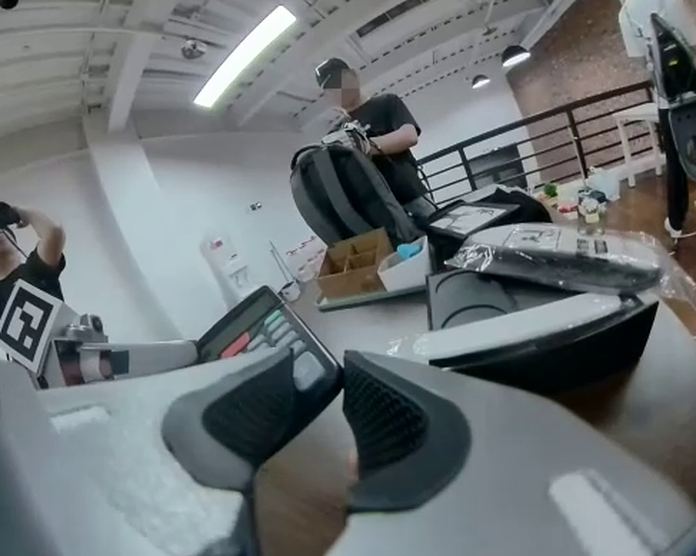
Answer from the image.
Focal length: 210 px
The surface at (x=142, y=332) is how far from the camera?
146.0 cm
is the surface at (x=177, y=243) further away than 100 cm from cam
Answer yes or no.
yes
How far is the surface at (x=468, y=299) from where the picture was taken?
27.8 cm
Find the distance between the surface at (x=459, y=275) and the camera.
33.5 cm
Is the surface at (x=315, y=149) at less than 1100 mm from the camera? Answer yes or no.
yes
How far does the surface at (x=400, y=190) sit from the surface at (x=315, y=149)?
46.3 cm
